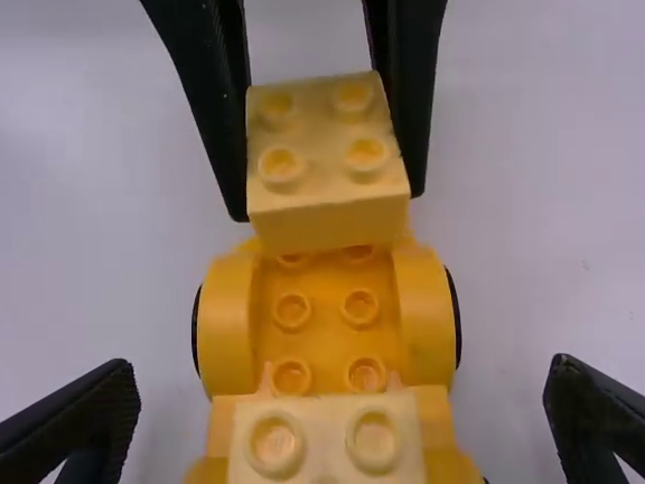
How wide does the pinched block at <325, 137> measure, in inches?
1.2 inches.
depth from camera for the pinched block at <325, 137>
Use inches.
3.6 inches.
